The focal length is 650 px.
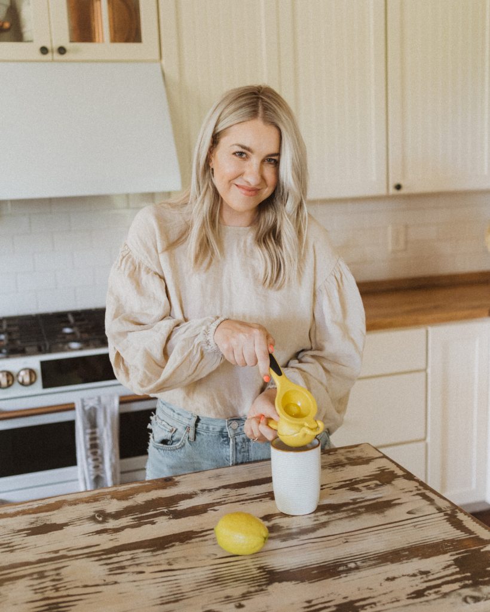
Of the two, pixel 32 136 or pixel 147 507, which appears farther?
pixel 32 136

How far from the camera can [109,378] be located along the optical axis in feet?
7.41

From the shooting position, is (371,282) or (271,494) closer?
(271,494)

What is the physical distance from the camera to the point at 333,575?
887mm

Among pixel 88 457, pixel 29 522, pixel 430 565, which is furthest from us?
pixel 88 457

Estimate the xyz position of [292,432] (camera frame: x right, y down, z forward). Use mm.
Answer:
(77, 206, 1053)

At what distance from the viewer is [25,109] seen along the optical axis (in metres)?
2.27

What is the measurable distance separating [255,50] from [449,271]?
4.95ft

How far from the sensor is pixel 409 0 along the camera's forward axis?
2684mm

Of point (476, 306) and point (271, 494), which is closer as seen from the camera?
point (271, 494)

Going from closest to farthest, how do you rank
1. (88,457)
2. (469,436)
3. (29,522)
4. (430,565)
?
1. (430,565)
2. (29,522)
3. (88,457)
4. (469,436)

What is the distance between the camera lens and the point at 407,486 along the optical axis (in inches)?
45.2

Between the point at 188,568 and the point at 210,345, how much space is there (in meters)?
0.44

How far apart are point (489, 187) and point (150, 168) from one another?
1586mm

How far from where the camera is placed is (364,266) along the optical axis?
3.15 m

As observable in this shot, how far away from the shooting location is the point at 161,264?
1392mm

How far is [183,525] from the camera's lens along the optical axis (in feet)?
3.41

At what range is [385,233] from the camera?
125 inches

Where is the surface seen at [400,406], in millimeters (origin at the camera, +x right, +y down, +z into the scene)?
(611, 395, 2547)

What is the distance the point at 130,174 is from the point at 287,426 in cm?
155

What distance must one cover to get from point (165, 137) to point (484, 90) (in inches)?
58.4

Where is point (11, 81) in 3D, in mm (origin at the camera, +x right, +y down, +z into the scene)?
(-818, -786, 2262)

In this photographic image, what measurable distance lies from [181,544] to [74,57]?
192cm
